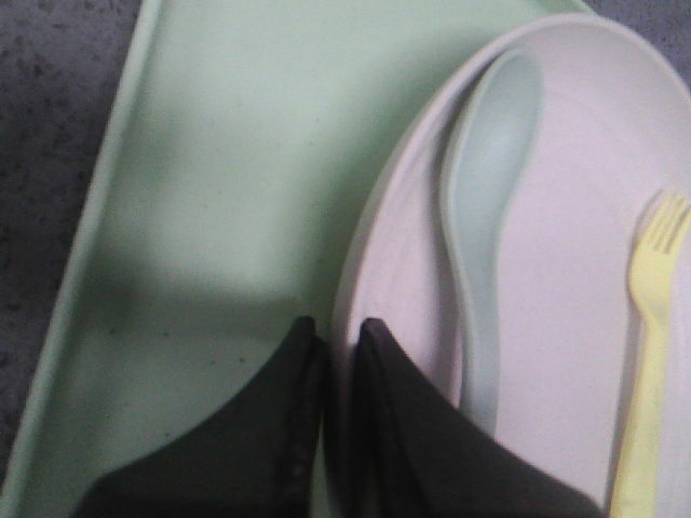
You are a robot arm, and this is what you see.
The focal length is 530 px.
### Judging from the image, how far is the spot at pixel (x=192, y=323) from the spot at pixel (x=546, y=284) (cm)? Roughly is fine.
13 cm

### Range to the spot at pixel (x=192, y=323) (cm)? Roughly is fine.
12 cm

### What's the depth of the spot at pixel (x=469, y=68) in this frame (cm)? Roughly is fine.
15 cm

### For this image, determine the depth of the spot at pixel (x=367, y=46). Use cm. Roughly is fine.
15 cm

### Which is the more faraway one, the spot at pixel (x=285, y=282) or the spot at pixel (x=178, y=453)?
the spot at pixel (x=285, y=282)

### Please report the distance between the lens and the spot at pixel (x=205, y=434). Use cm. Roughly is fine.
7 cm

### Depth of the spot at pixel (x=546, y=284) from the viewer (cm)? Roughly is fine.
19 cm

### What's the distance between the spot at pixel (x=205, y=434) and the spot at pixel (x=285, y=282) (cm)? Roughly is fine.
6 cm

